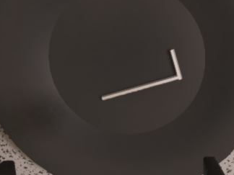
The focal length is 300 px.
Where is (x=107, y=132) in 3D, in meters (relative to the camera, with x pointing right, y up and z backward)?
(-0.006, -0.035, -0.234)

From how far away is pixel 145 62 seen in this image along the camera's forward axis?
0.707 ft

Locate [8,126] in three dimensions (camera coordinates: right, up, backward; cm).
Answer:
(-7.6, -2.7, -23.0)

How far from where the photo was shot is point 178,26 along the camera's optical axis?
0.205 meters

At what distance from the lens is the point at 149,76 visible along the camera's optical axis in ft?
0.715

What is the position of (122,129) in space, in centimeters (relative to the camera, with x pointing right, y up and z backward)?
(0.5, -3.2, -23.2)

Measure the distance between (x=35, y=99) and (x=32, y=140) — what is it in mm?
30

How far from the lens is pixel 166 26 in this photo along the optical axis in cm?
20.6

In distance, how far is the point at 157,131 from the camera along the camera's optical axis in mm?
228

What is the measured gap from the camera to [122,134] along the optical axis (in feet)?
0.765

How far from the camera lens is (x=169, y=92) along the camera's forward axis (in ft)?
0.718

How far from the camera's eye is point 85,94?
0.229 metres

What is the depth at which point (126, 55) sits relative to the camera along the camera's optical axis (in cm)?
21.6
